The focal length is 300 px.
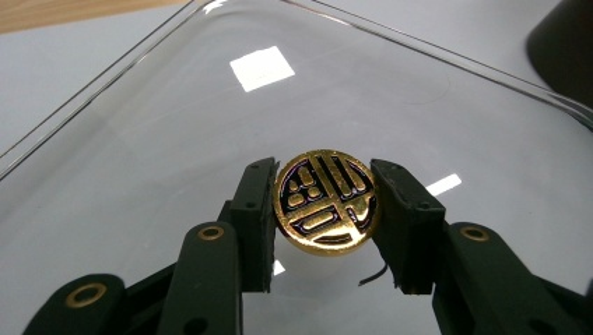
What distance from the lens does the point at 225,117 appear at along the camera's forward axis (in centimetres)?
16.9

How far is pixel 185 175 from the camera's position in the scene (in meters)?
0.153

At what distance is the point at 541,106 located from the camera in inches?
7.86

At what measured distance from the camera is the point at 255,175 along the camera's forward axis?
9.0 centimetres

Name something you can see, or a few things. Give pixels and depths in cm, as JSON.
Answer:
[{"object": "lid", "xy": [210, 105], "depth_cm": 17.2}]

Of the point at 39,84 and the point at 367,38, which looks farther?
the point at 367,38

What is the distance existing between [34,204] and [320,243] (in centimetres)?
14.0

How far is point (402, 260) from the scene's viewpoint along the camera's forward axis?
0.249 ft

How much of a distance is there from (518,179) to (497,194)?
1.9 cm

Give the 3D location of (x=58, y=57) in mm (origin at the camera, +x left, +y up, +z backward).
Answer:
(142, 65, -179)

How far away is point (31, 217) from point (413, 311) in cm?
17.9

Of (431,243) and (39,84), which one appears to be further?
(39,84)

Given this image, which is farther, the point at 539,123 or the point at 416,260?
the point at 539,123

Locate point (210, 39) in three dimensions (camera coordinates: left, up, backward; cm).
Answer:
(5.5, 8.2, -19.3)

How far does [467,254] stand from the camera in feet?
0.199

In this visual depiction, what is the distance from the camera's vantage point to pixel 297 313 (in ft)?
0.431

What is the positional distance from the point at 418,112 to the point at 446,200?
0.057m

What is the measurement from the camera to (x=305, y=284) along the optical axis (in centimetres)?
13.7
